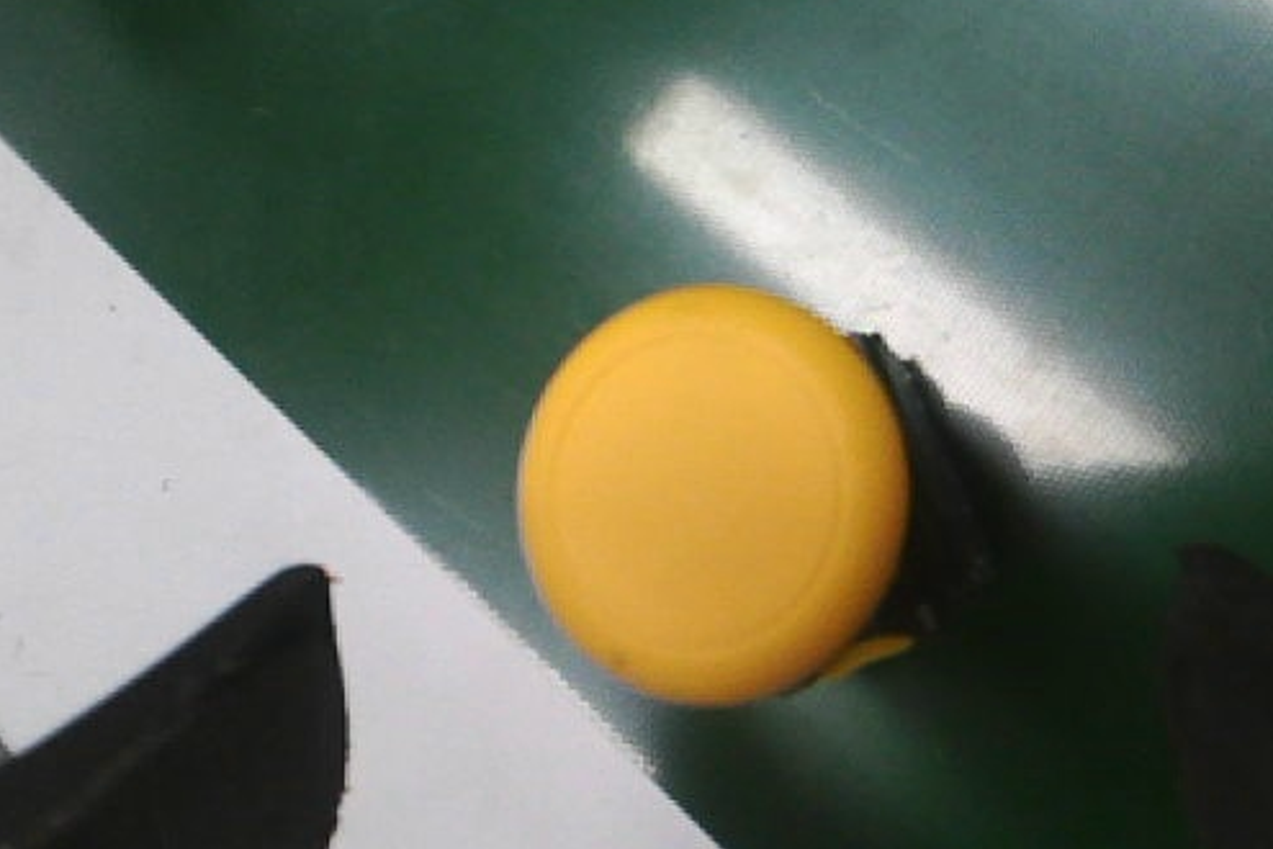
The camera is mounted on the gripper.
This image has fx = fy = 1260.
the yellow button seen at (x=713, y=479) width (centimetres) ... 4
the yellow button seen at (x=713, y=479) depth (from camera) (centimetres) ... 12
